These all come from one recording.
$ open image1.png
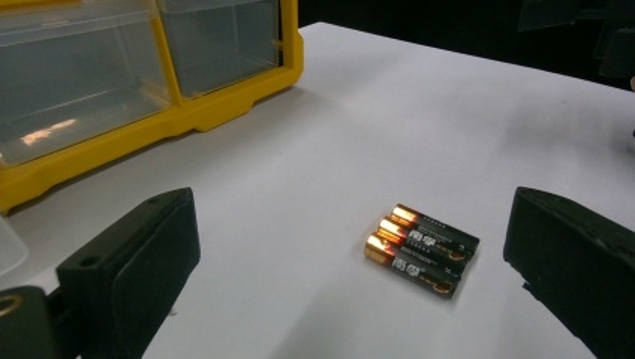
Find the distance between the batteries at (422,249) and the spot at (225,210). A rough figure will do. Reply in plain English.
Around 12 cm, point to point.

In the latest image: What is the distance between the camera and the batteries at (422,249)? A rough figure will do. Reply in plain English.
Roughly 17 cm.

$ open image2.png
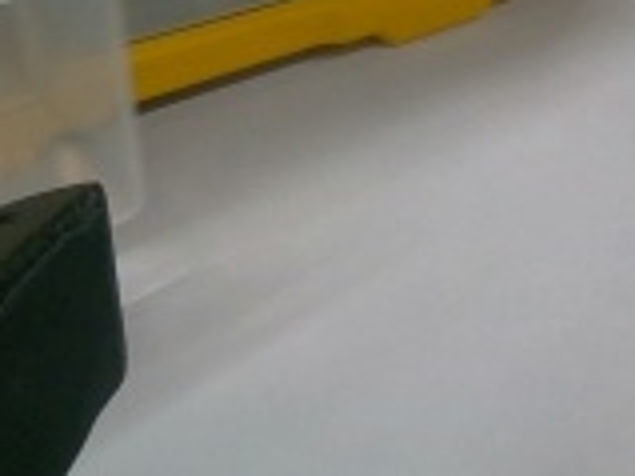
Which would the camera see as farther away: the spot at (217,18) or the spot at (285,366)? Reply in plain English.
the spot at (217,18)

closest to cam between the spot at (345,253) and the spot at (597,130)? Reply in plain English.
The spot at (345,253), it seems.

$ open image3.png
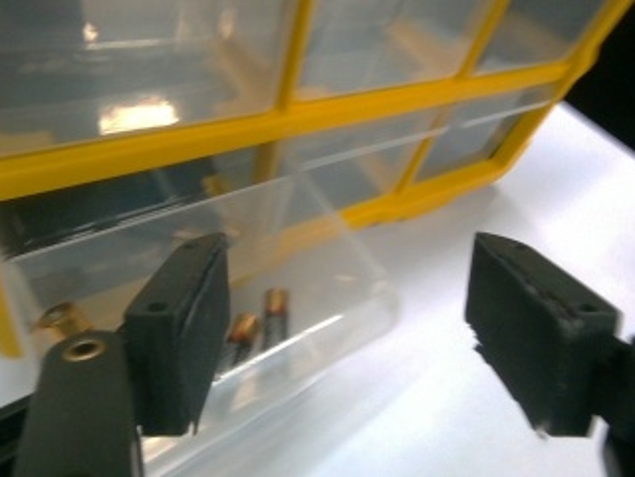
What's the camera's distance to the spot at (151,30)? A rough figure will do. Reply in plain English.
Roughly 14 cm from the viewpoint.

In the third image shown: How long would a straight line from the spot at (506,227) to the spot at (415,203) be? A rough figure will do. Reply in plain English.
That's roughly 10 cm.

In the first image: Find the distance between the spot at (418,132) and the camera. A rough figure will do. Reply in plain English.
Estimated at 28 cm.

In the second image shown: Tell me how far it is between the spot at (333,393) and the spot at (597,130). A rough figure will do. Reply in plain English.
approx 15 cm

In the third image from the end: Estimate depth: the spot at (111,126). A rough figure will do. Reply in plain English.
The depth is 23 cm.

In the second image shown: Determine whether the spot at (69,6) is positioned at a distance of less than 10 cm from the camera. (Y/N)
N

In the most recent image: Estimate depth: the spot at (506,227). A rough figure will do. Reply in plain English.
Approximately 37 cm.

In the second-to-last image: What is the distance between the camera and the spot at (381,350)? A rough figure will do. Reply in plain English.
Close to 21 cm.

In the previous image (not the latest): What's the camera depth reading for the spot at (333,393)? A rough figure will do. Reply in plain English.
Roughly 20 cm from the viewpoint.

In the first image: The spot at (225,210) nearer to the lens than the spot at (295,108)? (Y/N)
Y

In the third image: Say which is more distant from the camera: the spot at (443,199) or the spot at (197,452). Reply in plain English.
The spot at (443,199) is further.

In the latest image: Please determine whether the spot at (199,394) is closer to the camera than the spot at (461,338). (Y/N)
Y

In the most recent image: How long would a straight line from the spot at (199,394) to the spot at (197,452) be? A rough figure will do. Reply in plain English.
~14 cm

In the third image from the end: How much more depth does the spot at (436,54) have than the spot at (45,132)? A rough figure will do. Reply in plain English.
by 25 cm

